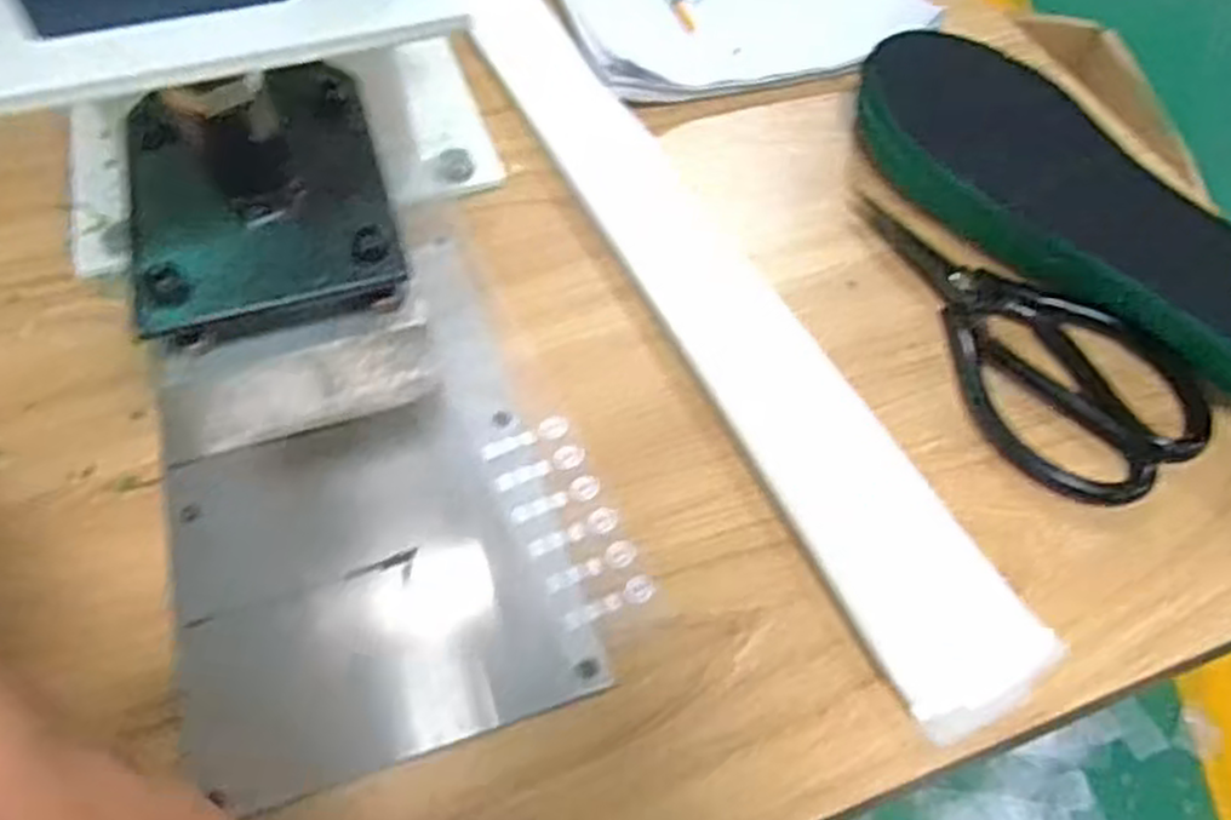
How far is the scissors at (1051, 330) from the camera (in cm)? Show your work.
Edges: (877, 234), (1210, 401)
Actual size parallel to the image plane ≈ 16.8 cm
Size in the image = √((1210 - 877)² + (401 - 234)²) = 373 px
Focal length ≈ 930 px
Depth = focal length · actual size / size in the image = 930 · 16.8 / 373 = 41.9 cm
